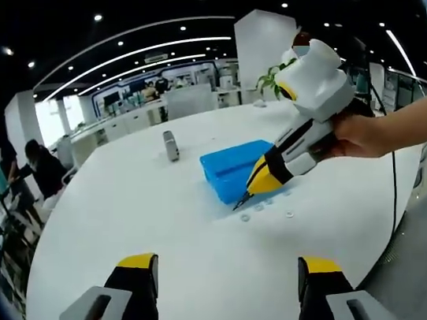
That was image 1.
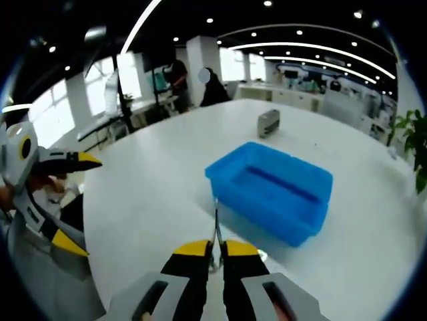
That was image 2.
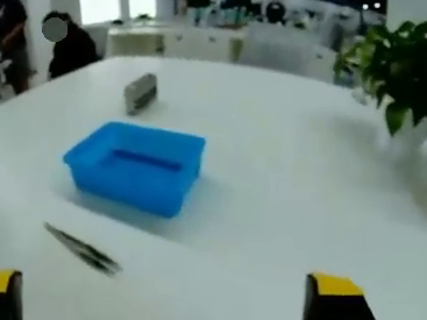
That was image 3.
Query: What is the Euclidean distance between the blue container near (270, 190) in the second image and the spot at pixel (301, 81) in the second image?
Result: 518.0cm
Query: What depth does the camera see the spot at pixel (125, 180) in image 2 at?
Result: 29.0cm
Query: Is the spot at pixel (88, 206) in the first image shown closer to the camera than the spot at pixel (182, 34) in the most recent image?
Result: yes
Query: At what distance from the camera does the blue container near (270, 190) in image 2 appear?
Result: 22.7cm
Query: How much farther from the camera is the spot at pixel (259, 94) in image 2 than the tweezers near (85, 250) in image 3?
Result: 267.8cm
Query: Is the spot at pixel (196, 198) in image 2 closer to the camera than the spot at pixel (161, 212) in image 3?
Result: yes
